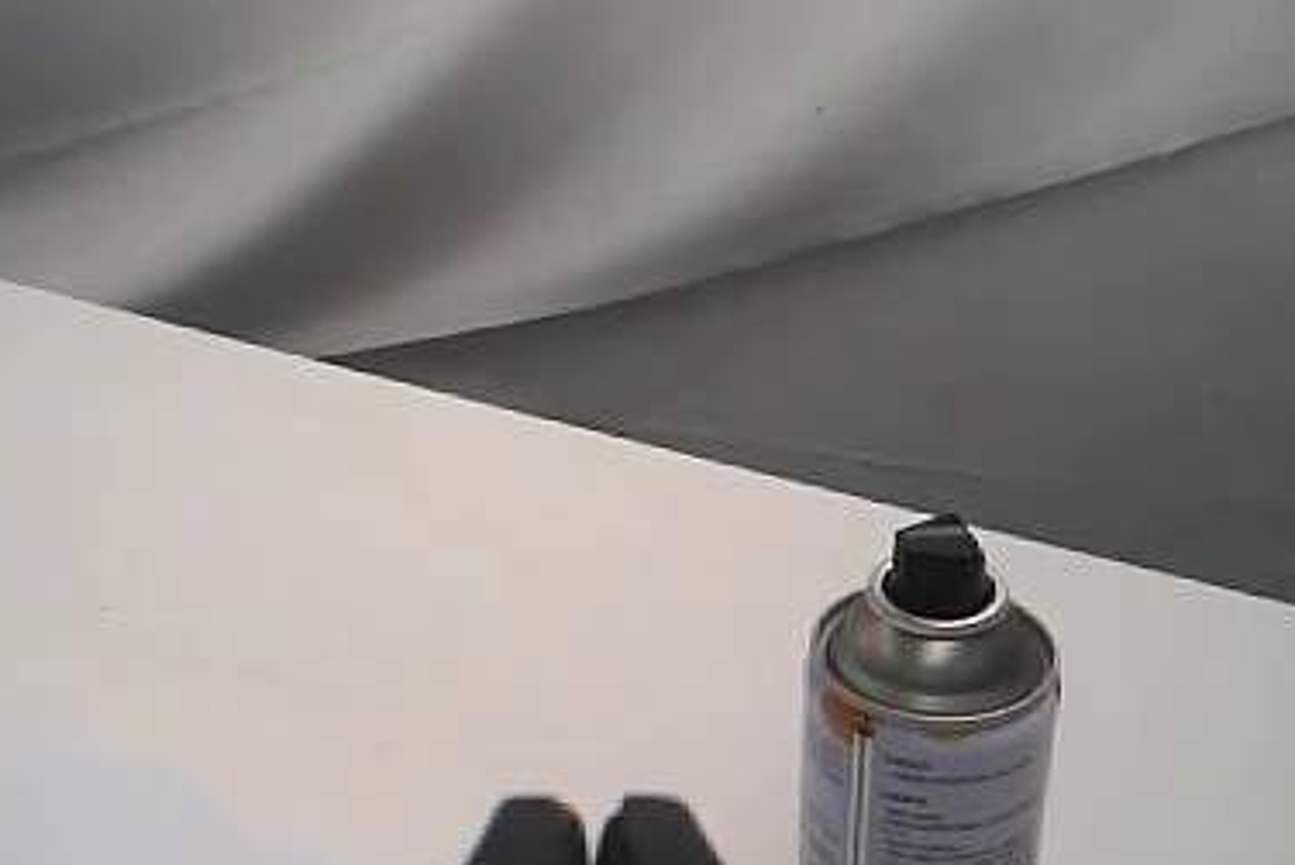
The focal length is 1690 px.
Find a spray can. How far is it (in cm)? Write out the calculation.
Position in the image: (924, 863)
Edges: (800, 789), (1042, 822)
Span in the image = sqrt((1042 - 800)^2 + (822 - 789)^2) = 244 px
Actual span ≈ 6.0 cm
Depth = focal length * actual span / span in the image = 1690 * 6.0 / 244 = 41.6 cm
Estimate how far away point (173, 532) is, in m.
0.758
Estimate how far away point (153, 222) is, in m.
1.237
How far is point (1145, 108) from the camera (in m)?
0.927
